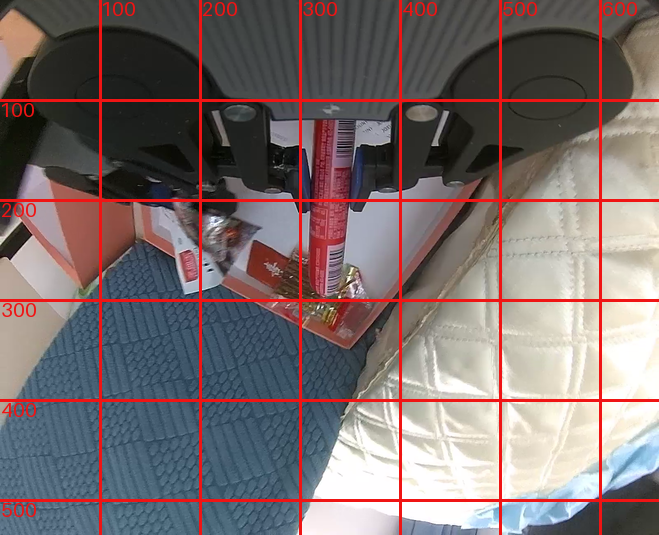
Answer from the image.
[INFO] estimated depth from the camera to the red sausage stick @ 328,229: 15.4 cm.
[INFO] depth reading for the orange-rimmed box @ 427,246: 25.2 cm.
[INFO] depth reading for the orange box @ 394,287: 29.0 cm.
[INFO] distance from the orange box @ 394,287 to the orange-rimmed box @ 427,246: 5.6 cm.
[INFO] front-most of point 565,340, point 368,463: Point 565,340.
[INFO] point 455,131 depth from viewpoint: 7.6 cm.
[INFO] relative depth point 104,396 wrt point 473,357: 8.3 cm.
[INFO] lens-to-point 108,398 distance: 25.7 cm.
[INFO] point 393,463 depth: 27.1 cm.
